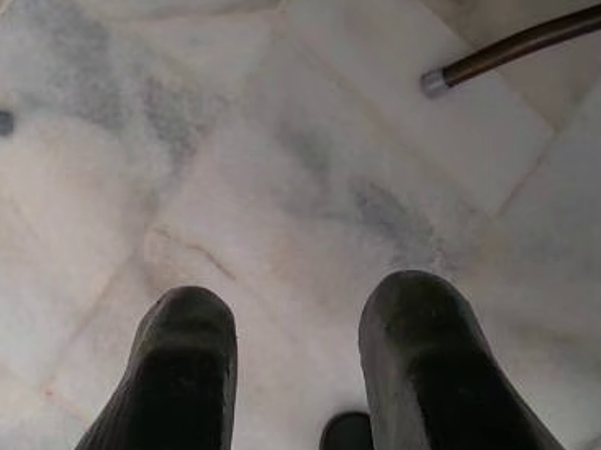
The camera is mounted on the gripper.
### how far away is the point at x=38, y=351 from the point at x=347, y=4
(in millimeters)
460mm

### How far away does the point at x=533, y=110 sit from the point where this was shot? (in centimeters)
66.5cm

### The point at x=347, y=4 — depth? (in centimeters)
68.4cm

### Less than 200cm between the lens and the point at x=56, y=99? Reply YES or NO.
YES

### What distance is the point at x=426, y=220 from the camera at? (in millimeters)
646mm

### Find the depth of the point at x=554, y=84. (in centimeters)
66.9cm

